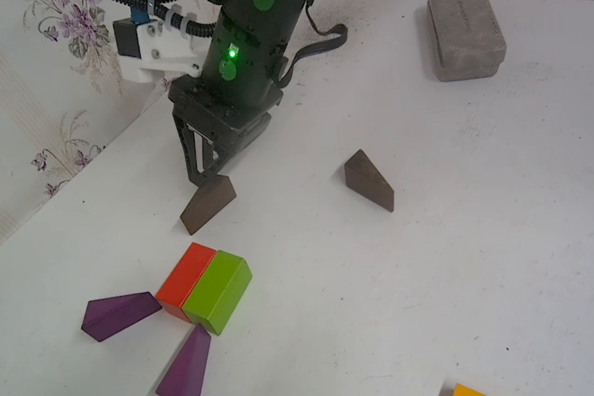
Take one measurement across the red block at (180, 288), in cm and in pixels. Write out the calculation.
True size ≈ 6.3 cm
Opposite edges: (171, 313), (197, 244)
Size in pixels = √((197 − 171)² + (313 − 244)²) = 74 px
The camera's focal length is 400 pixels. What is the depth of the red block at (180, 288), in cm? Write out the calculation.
Depth = focal length × true size / size in pixels = 400 × 6.3 / 74 = 34.1 cm
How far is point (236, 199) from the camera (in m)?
0.436
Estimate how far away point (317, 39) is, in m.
0.591
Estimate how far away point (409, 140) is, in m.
0.434
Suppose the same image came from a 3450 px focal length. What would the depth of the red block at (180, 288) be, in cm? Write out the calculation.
Depth = focal length × true size / size in pixels = 3450 × 6.3 / 74 = 293.7 cm
